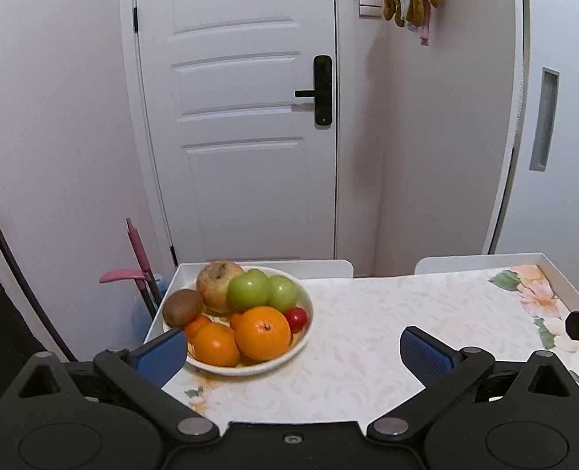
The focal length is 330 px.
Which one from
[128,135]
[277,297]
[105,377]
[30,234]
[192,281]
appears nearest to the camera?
[105,377]

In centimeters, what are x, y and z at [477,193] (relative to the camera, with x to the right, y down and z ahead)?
(38.6, -9.1, 60.5)

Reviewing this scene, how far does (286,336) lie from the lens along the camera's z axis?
35.5cm

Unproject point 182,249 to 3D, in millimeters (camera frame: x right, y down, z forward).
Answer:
(-513, 65, 1537)

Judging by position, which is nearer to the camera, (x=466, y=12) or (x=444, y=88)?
(x=466, y=12)

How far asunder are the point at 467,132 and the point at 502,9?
29.2 cm

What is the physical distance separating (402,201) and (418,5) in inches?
26.53

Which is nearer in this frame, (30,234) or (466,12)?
(466,12)

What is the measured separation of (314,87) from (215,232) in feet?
2.520

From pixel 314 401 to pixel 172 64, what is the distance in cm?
127.0

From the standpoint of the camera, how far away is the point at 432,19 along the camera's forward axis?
66.7 centimetres

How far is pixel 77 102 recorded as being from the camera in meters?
0.830

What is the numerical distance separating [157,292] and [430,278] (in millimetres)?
549

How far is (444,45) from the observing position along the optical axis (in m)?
0.646

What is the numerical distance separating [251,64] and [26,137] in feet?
2.742

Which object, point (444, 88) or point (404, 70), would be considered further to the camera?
point (404, 70)

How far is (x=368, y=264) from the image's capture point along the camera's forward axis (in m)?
1.590

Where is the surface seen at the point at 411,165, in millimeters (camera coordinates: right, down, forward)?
(390, -229, 1005)

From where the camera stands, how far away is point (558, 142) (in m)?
0.472

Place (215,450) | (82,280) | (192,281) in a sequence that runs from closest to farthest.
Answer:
(215,450) → (192,281) → (82,280)

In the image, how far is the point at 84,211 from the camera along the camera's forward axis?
911mm

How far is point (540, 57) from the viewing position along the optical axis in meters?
0.394

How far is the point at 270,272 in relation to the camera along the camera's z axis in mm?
500
